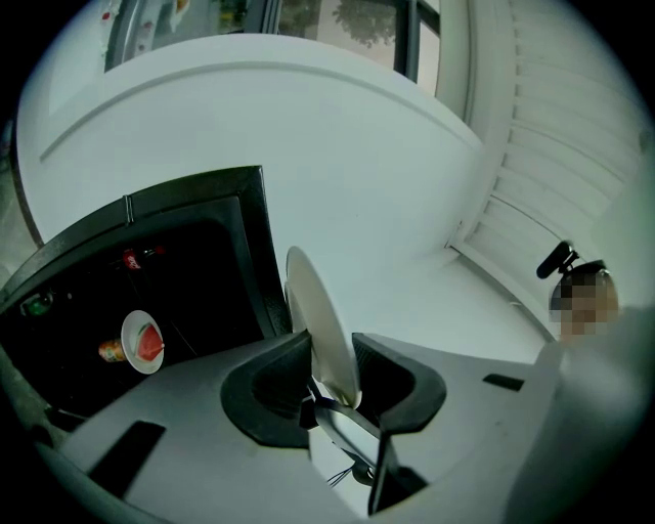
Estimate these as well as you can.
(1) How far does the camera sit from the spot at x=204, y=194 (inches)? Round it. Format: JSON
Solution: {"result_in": 3}
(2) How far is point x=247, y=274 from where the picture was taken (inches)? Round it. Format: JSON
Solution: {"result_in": 5}
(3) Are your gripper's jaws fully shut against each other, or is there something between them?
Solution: They aren't fully shut against each other, as a white plate-like disc is between them.
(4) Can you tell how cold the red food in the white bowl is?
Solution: No, I can't tell its temperature from a photo.
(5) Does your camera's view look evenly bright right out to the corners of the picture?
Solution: No, the corners are dark, and the wide-angle view looks curved.
